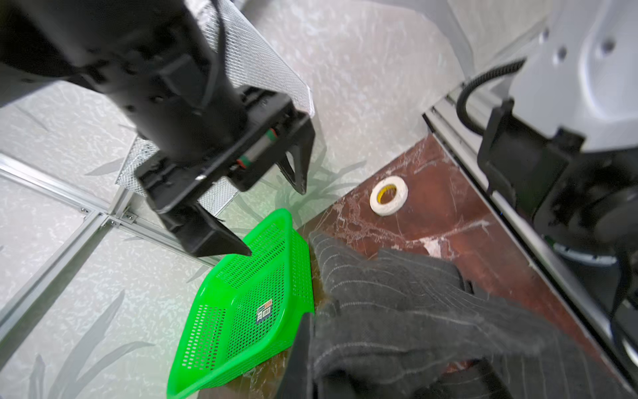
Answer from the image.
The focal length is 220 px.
measured depth of the spot at pixel (239,276) (millimetres)	604
d(the spot at pixel (131,370), the spot at pixel (355,86)) (millimetres)	756
the spot at pixel (131,370) z-depth (millimetres)	507
the spot at pixel (552,32) distance from the spot at pixel (70,356) (millimetres)	810
distance from camera to the spot at pixel (552,32) (millimetres)	119
the spot at pixel (358,100) observed depth (millimetres)	444
